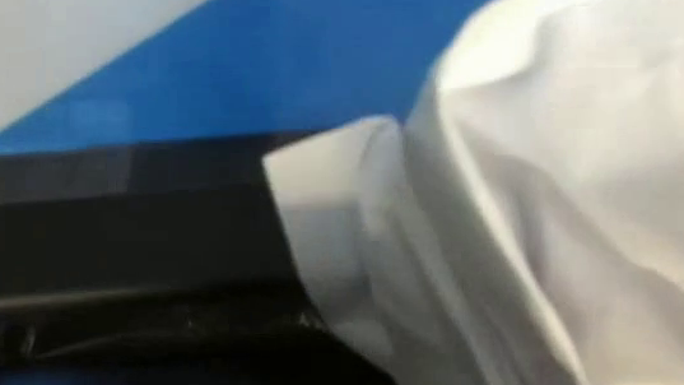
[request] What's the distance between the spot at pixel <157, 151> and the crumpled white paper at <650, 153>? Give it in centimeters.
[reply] 7.0 cm
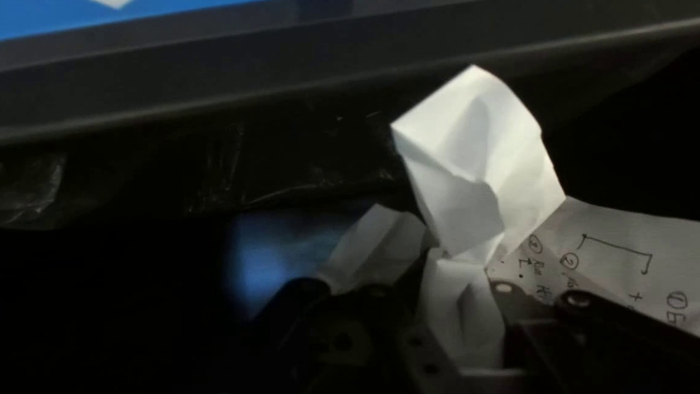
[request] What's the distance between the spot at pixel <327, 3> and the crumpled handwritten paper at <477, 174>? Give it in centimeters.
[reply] 5.9 cm
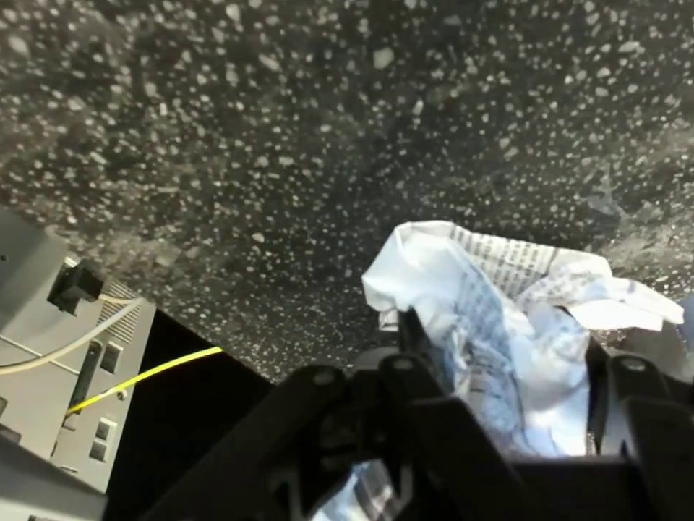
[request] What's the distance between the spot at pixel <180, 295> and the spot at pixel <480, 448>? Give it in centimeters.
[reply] 13.9 cm
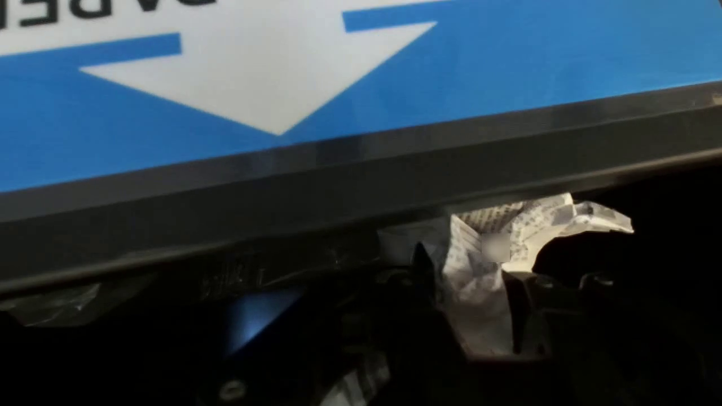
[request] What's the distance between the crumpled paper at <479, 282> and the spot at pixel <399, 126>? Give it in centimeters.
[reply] 5.7 cm
